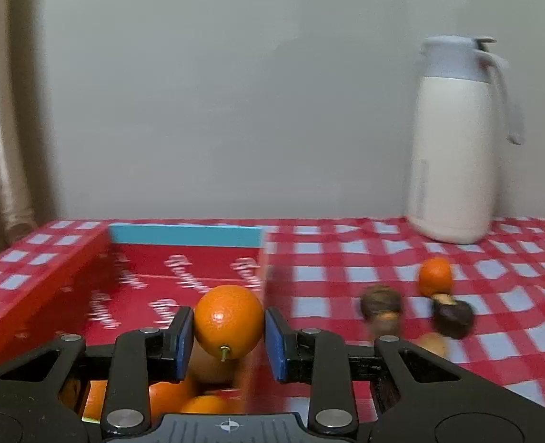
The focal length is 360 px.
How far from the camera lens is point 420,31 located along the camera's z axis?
46.5 cm

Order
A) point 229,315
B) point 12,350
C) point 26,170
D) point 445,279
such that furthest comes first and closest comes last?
point 26,170
point 445,279
point 12,350
point 229,315

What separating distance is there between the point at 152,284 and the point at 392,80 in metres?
0.44

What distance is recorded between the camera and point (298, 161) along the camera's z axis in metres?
0.55

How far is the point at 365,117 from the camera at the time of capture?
51.8 cm

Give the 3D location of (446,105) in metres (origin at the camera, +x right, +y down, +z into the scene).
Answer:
(0.218, -0.142, 0.387)

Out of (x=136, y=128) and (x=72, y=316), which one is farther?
(x=136, y=128)

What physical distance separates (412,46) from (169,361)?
550mm

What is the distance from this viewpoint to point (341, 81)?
1.647ft

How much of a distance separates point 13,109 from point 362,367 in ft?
2.15

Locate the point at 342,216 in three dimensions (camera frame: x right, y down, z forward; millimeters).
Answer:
(114, -9, 570)

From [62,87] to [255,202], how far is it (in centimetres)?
40.2

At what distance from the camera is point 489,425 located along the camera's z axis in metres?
0.05

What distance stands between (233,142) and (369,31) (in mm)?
278

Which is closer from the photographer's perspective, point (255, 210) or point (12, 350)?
point (12, 350)

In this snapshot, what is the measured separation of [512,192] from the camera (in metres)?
0.53

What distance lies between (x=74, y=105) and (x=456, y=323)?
63.2cm

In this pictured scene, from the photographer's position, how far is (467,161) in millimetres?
394

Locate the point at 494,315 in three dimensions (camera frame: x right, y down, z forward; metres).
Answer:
(0.213, 0.085, 0.282)

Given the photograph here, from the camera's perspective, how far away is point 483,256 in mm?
388

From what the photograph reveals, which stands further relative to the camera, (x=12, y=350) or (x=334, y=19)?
(x=334, y=19)

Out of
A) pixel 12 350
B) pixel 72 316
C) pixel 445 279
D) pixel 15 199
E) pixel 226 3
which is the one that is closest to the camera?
pixel 12 350

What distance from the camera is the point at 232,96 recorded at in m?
0.52
